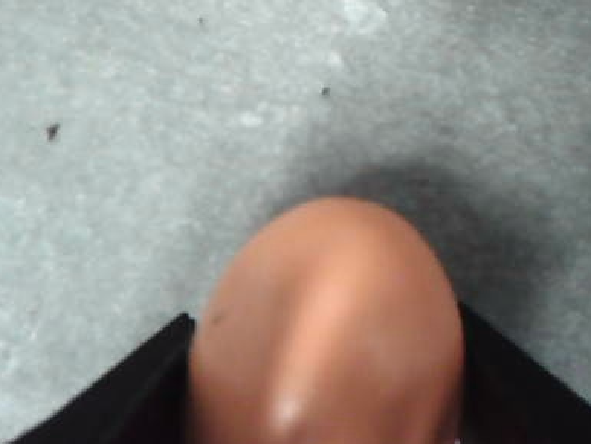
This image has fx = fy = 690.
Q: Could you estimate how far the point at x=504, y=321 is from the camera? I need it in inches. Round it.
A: 5 in
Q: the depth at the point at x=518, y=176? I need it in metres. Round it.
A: 0.12 m
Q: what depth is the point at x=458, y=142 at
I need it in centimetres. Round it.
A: 13 cm
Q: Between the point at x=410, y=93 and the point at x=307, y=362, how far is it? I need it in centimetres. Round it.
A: 6 cm
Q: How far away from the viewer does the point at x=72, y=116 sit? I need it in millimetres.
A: 143 mm
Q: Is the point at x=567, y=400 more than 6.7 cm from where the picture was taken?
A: yes
